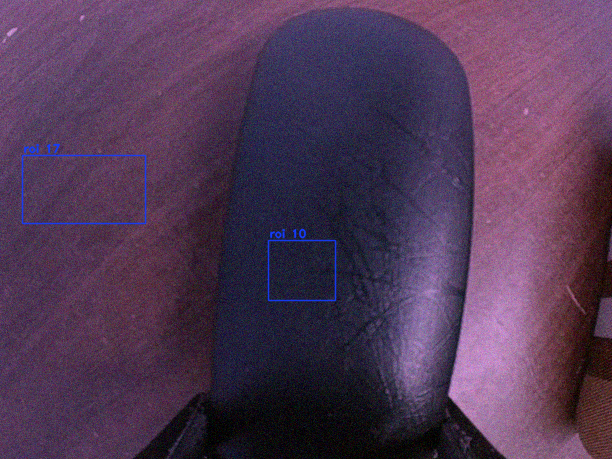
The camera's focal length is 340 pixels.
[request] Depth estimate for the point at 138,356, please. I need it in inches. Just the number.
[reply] 4.1
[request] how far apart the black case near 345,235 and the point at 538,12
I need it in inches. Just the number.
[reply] 6.9
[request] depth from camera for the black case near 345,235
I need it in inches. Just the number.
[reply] 2.9
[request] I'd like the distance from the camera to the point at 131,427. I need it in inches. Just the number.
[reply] 4.0
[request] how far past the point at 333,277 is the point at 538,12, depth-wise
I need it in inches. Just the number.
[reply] 2.3
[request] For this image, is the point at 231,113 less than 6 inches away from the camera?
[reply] Yes
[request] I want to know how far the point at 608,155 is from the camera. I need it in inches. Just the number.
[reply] 4.8
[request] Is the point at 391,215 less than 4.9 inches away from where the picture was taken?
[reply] Yes
